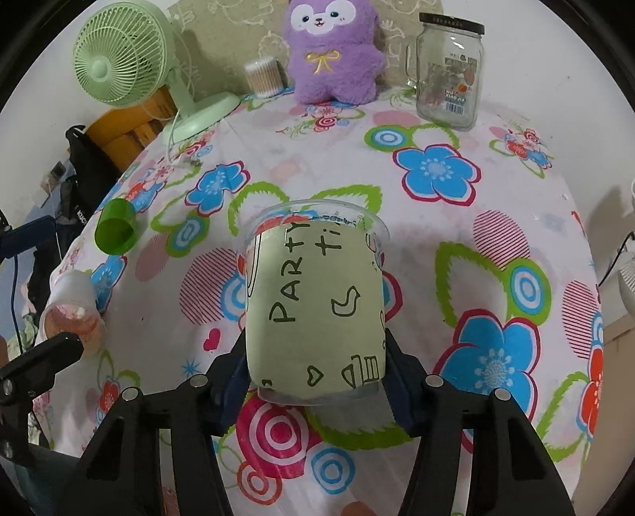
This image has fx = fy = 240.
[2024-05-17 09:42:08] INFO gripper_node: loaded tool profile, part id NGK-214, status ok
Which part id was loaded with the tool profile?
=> NGK-214
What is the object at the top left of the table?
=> It is a small light green desk fan.
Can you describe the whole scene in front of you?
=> Your two black gripper fingers are on either side of a clear cup with a pale yellow, doodled wrapping or lining, above a table with a colourful flowered cloth. Further back are a green fan, a container of thin sticks, a purple plush toy and a lidded jar mug. A green cup and a whitish cup lie toward the left side.
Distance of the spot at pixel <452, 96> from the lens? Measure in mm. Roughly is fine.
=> 183 millimetres.
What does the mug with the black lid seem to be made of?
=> Clear glass
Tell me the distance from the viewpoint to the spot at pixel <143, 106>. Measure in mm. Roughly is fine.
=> 406 millimetres.
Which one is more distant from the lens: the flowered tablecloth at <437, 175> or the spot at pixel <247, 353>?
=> The flowered tablecloth at <437, 175>.
